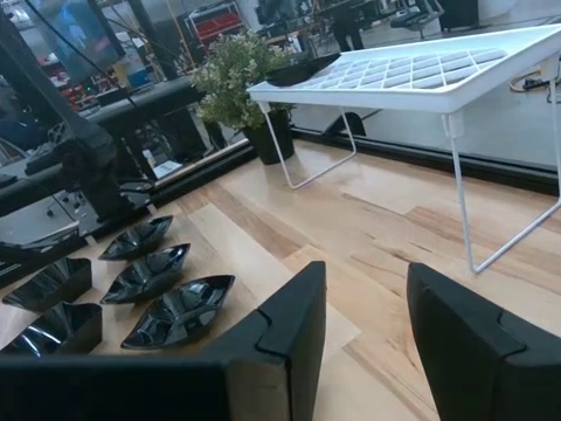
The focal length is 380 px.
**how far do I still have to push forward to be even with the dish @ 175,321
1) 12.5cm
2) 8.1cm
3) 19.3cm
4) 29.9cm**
3

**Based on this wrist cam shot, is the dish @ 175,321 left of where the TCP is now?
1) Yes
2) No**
1

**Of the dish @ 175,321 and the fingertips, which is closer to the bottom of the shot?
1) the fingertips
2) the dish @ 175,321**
2

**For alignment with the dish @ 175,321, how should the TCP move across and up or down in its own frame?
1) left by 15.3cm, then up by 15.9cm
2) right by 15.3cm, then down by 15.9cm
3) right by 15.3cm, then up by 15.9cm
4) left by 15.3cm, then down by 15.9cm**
4

